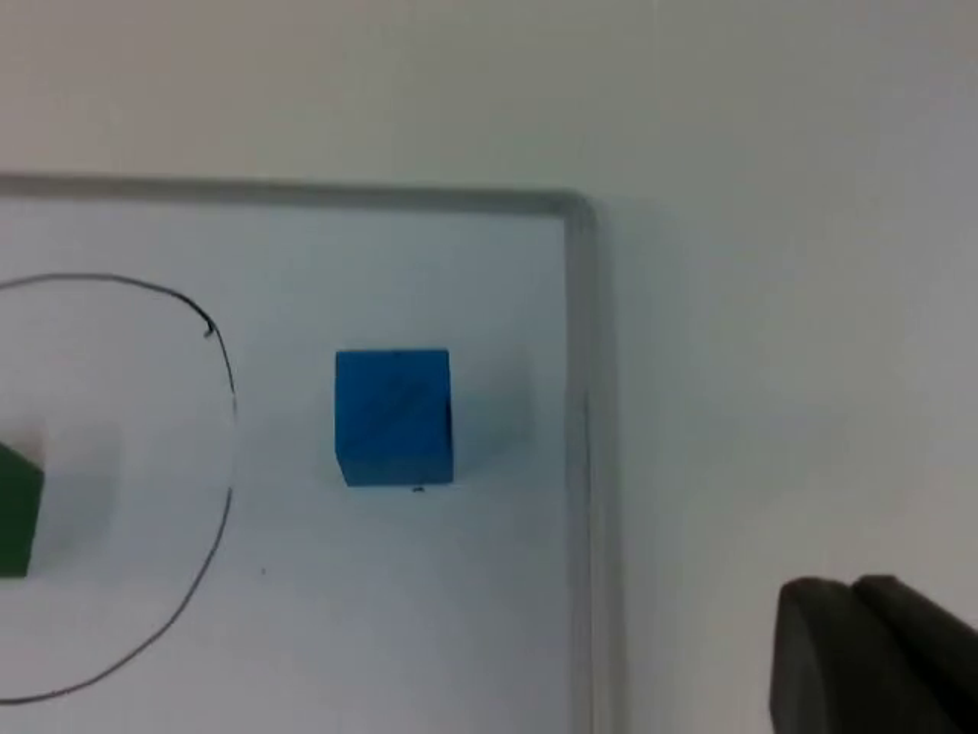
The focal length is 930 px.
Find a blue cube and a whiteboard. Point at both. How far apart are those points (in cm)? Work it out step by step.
Blue cube: at (391, 393), depth ≈ 38.8 cm
Whiteboard: at (352, 610), depth ≈ 40.2 cm
Offset across the image ≈ 9.5 cm
Depth offset = 40.2 - 38.8 = 1.4 cm
Straight-line distance = √(offset across the image² + depth offset²) = √(9.5² + 1.4²) = 9.6 cm
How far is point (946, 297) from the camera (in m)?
0.475
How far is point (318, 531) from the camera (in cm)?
41.6
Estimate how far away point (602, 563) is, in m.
0.414
